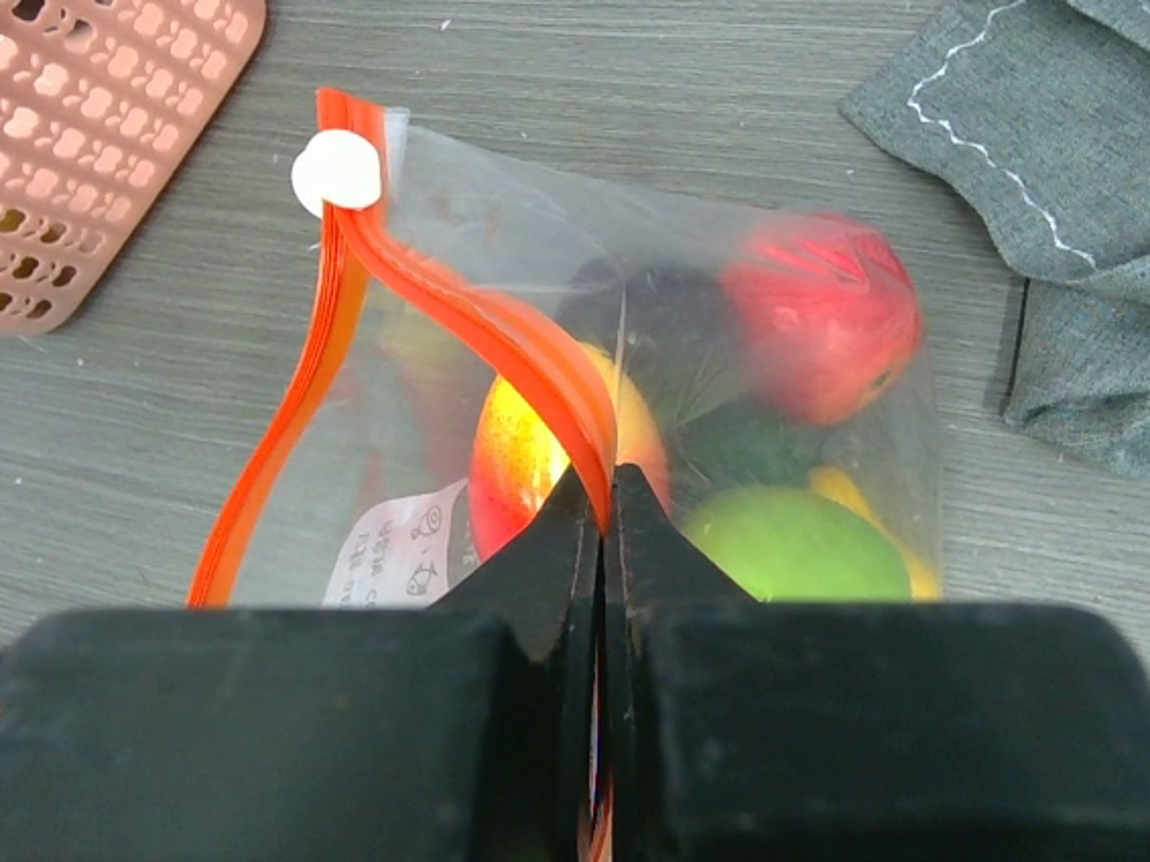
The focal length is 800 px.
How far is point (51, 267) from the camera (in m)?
0.39
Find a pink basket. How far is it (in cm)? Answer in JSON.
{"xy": [118, 9], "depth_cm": 33.7}
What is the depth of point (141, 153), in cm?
39.2
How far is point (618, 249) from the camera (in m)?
0.37
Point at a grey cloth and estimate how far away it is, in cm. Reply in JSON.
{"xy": [1088, 98], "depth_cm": 32.3}
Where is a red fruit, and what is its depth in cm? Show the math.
Pixel: (817, 283)
Opposite edges: (784, 218), (865, 404)
Span in the image = √((865 - 784)² + (404 - 218)²) = 203 px
Physical span ≈ 9.0 cm
Distance = focal length · physical span / span in the image = 800 · 9.0 / 203 = 35.5 cm
